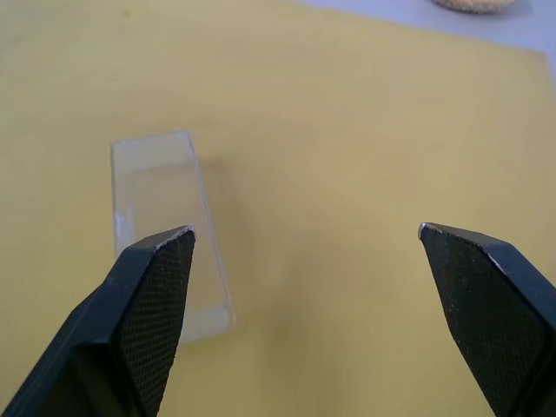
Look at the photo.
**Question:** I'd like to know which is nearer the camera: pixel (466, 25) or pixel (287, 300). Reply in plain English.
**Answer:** Between pixel (466, 25) and pixel (287, 300), the one closer to the camera is pixel (287, 300).

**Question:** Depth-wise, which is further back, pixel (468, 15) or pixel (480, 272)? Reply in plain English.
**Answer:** Depth comparison of pixel (468, 15) and pixel (480, 272): the farther is pixel (468, 15).

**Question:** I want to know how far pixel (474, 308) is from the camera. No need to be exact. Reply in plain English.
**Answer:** The camera sees pixel (474, 308) at a depth of 7cm.

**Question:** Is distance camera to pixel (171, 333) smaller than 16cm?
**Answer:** Yes.

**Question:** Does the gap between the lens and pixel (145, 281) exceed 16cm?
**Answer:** No.

